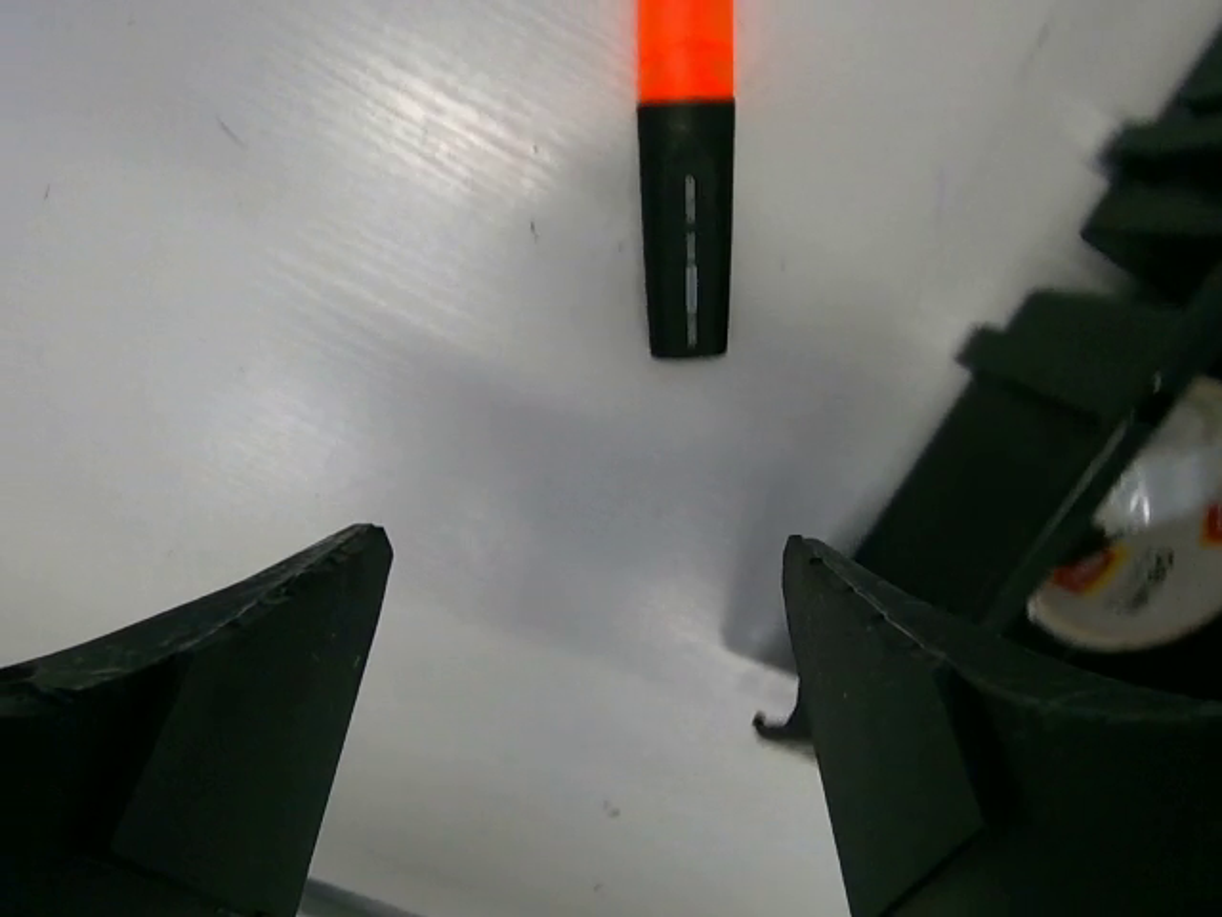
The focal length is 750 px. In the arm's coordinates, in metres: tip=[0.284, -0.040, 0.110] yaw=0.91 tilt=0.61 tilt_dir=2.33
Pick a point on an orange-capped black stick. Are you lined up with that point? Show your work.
Orange-capped black stick: pixel (684, 113)
Where the gripper would land if lowered vertically: (564, 433)
Error right in the picture: about 0.034 m
Error up in the picture: about 0.093 m
Picture right, in the arm's axes = (cos(yaw), sin(yaw)) = (cos(0.91), sin(0.91)) = (0.614, 0.790)
Picture up, in the arm's axes = (-sin(yaw), cos(yaw)) = (-0.790, 0.614)
Move = error right * picture right + error up * picture up = 0.034 * (0.614, 0.790) + 0.093 * (-0.790, 0.614) = (-0.053, 0.084) m
Goal = tip + move = (0.284, -0.040) + (-0.053, 0.084) = (0.231, 0.044) m
Length of the move = sqrt((-0.053)^2 + 0.084^2) = 0.099 m
Lined up (within 0.02 m)? 0.099 >= 0.02, so no
